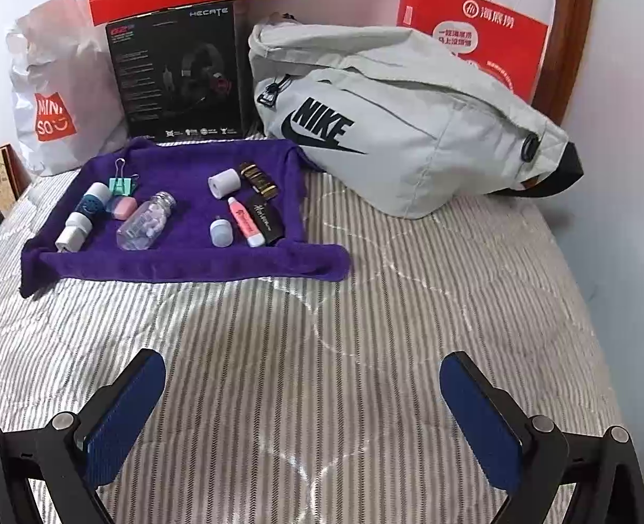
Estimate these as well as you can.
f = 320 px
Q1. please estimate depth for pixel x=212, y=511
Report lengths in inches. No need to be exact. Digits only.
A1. 7

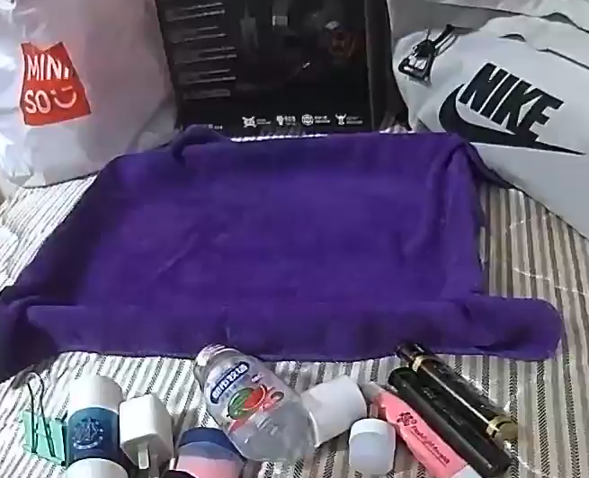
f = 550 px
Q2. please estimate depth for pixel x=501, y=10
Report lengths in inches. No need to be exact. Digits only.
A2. 16

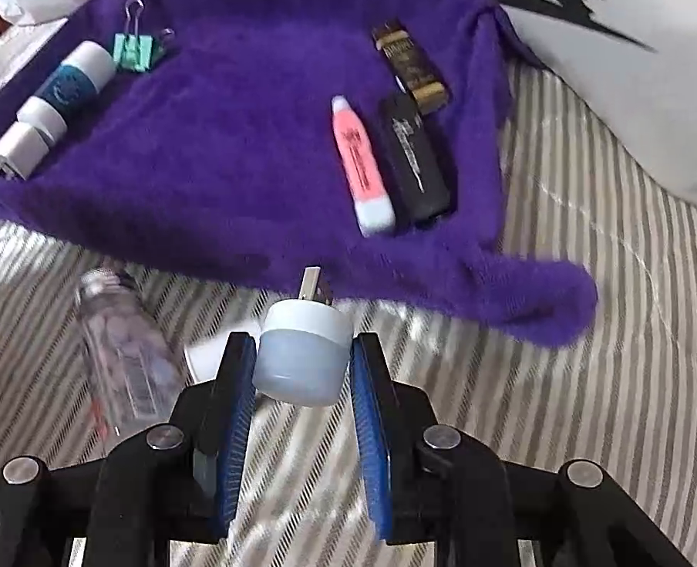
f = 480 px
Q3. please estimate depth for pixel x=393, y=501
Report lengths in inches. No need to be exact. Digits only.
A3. 3

